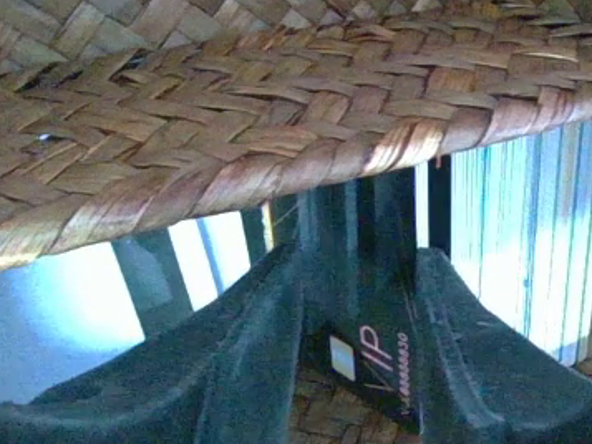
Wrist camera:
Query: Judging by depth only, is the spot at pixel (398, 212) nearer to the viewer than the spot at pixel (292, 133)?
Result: Nope
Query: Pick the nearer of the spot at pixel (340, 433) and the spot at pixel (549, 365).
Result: That's the spot at pixel (549, 365).
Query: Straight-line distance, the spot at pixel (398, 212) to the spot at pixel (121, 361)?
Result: roughly 7.2 centimetres
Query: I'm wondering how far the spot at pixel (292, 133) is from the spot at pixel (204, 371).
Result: About 4.7 centimetres.
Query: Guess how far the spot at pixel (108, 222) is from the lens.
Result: Maybe 9.8 centimetres.
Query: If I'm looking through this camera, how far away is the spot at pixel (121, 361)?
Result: Estimated at 9.1 centimetres.
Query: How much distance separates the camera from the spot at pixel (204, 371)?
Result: The depth is 8.4 centimetres.
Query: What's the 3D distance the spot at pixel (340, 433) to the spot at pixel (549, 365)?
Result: Looks like 10.2 centimetres.
